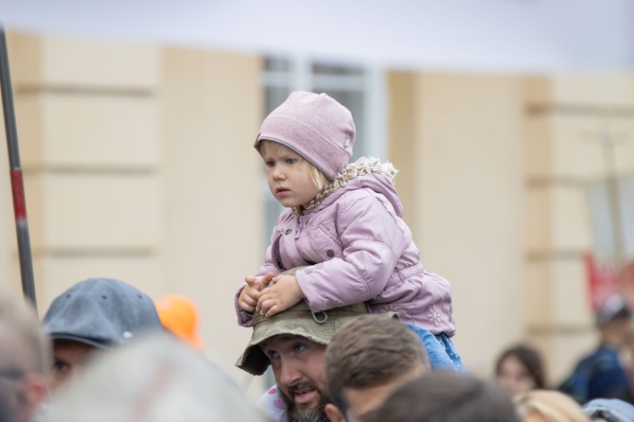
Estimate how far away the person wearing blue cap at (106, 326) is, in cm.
644.1
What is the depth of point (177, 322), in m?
11.57
